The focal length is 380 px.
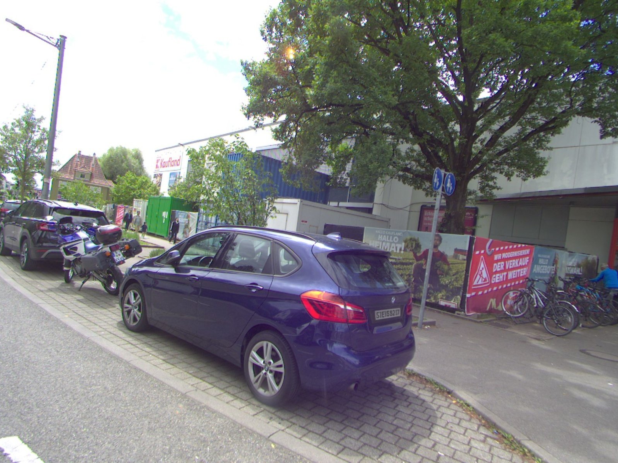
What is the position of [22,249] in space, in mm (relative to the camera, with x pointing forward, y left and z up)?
(8864, 6797, -413)

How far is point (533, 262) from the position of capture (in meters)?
12.0

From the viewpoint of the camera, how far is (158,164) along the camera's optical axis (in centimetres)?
5688

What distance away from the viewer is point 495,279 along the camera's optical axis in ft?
34.3

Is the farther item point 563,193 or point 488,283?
point 563,193

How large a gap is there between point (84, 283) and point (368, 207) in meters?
19.3

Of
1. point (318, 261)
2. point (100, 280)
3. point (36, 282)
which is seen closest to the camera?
point (318, 261)

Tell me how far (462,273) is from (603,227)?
12907 mm

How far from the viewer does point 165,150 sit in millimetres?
55396

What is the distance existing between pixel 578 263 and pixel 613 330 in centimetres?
512

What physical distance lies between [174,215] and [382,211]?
1409cm

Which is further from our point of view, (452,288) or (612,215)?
(612,215)

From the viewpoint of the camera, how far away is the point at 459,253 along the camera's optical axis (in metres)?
9.98

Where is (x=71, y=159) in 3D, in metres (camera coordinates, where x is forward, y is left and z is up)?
(78.02, 49.23, 14.34)

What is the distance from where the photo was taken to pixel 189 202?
1085 inches

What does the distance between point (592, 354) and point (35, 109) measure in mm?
23540

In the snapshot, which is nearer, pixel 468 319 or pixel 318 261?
pixel 318 261

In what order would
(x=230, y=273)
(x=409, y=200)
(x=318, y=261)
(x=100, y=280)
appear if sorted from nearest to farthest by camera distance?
(x=318, y=261) < (x=230, y=273) < (x=100, y=280) < (x=409, y=200)

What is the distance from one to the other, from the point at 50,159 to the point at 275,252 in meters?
17.8

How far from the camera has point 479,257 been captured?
9867 millimetres

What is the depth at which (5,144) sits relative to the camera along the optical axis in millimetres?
18374

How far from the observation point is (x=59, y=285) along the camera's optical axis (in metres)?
7.54

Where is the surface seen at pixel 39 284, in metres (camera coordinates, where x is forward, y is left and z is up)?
(7.36, 5.32, -1.02)
